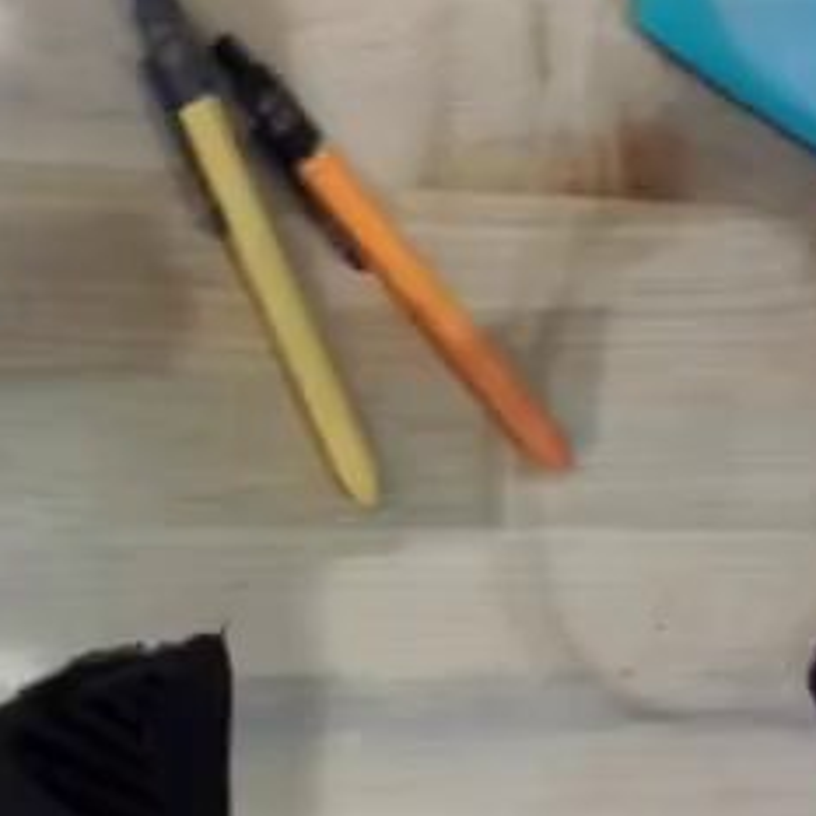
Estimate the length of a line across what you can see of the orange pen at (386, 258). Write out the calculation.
Real span: about 14.2 cm
Edge pixels: (215, 46), (557, 468)
Apparent span = sqrt((557 - 215)^2 + (468 - 46)^2) = 543 px
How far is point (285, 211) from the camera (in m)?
0.314
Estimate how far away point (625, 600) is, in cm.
38.0
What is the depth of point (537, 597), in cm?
37.3
